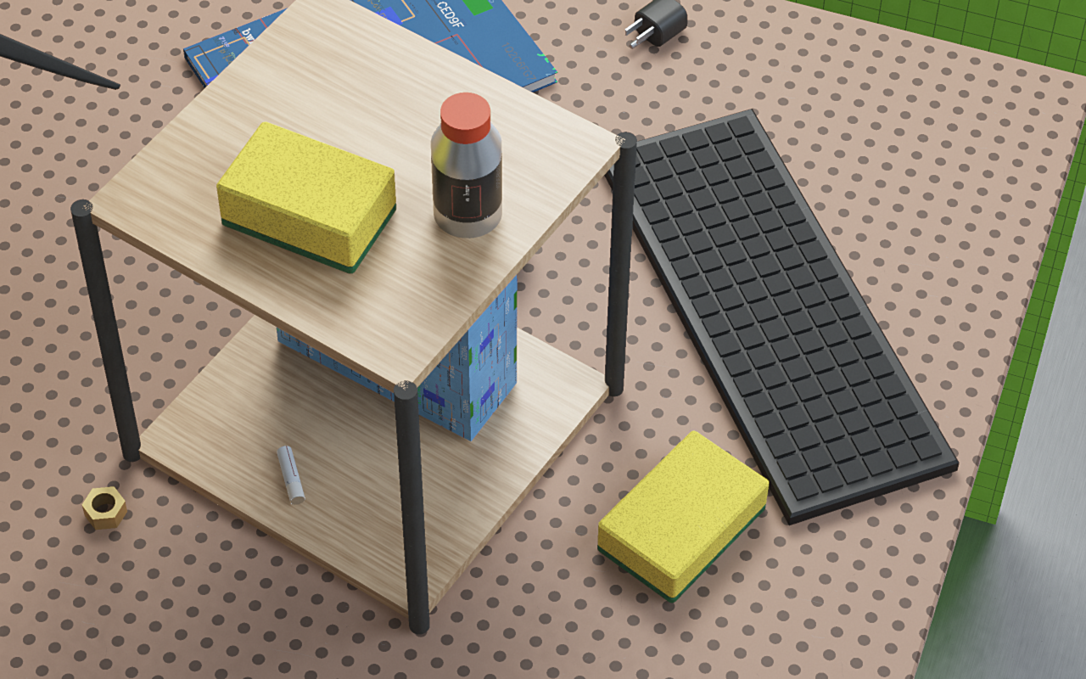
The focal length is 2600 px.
the nut at <99, 500> depth (from camera): 180 cm
which farther the bottle at <467, 167> or the keyboard at <780, 321>: the keyboard
how much farther the spot at pixel <848, 67> is than the spot at pixel <752, 664>: 33 cm
dist the spot at pixel <752, 664> to the bottle at <467, 167>: 41 cm
estimated depth of the spot at pixel <873, 492>: 181 cm
